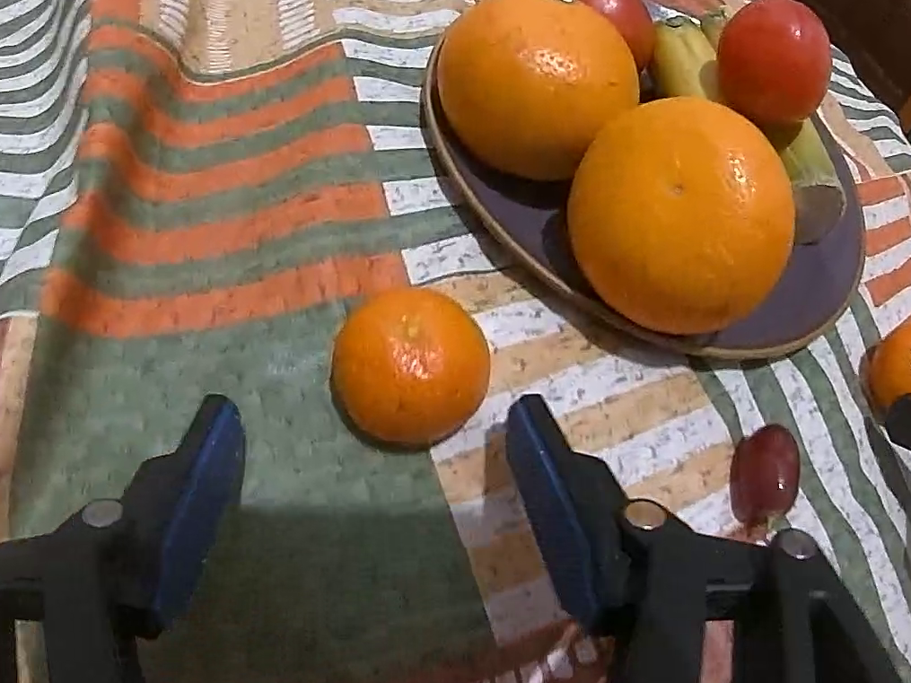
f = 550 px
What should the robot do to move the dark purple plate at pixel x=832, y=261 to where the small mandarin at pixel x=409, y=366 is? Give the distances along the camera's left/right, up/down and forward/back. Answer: Left by 168 millimeters; down by 23 millimeters; back by 41 millimeters
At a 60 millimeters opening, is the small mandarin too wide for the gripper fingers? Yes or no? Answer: No
